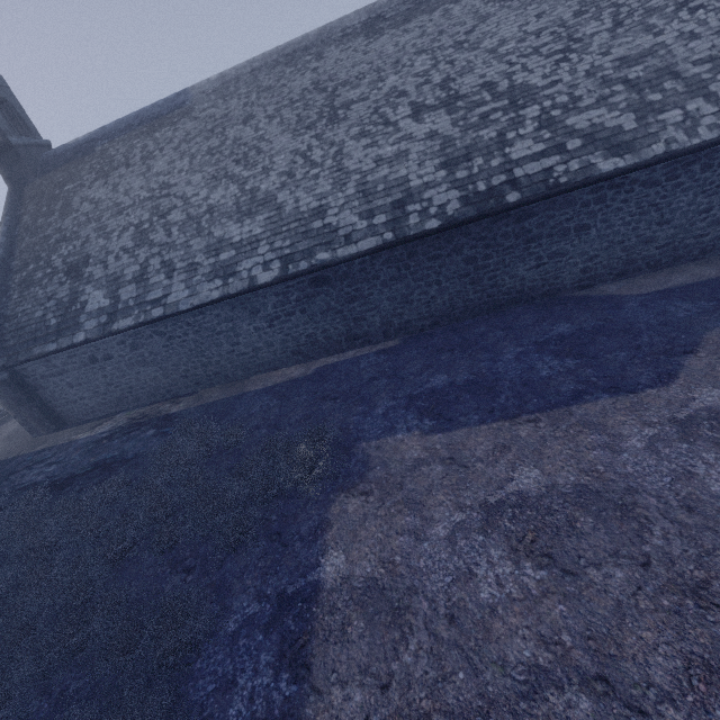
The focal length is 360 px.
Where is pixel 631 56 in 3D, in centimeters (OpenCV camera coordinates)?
(691, -771, 916)

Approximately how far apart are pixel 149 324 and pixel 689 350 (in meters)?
13.8

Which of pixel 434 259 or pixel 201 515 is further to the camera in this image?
pixel 434 259

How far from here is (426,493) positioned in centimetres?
604

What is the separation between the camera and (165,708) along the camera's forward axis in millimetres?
4273

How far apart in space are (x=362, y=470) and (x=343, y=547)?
153cm

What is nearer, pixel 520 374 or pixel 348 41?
pixel 520 374

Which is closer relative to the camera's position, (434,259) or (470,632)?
(470,632)

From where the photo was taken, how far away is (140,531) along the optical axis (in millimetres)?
7215

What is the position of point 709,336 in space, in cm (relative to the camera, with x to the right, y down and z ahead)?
(680, -45, 701)

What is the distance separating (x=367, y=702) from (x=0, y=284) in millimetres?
17633

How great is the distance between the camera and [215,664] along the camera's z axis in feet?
15.8

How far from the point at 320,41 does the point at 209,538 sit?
1547 centimetres

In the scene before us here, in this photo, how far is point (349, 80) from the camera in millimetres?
11570

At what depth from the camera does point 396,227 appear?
957 centimetres

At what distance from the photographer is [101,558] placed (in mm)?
6820

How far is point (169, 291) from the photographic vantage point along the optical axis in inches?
439

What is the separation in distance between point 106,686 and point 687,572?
717 centimetres

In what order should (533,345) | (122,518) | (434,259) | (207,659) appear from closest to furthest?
(207,659)
(122,518)
(533,345)
(434,259)

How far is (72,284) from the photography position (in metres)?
12.4

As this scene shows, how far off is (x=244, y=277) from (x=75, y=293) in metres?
6.55

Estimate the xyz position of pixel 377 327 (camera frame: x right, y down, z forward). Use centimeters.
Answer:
(53, -98, 1098)

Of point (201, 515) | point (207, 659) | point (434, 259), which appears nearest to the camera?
point (207, 659)
